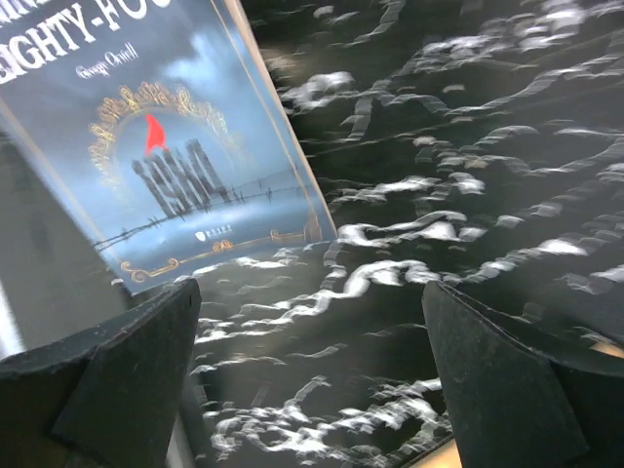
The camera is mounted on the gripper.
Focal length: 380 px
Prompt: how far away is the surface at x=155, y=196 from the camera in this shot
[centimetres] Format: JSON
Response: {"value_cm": 21.5}

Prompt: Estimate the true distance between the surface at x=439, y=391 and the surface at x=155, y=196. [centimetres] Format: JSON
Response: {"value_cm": 30.7}

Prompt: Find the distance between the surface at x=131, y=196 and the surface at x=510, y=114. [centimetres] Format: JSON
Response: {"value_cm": 30.2}

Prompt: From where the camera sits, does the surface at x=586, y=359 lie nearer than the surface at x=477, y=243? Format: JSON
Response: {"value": true}

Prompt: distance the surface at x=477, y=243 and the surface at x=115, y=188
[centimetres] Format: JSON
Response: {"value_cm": 28.8}

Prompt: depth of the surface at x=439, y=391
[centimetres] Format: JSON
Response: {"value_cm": 36.3}

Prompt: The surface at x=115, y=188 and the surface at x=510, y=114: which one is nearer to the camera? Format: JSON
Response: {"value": "surface at x=115, y=188"}

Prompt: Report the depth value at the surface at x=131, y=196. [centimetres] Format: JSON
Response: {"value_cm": 21.5}

